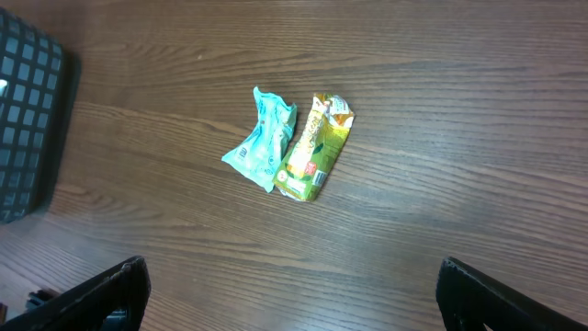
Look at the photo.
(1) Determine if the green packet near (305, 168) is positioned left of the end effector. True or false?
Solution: False.
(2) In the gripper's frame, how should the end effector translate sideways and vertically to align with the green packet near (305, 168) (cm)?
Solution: Right 1.6 cm, down 8.7 cm.
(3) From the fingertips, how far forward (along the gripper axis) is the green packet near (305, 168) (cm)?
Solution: Approximately 26.0 cm.
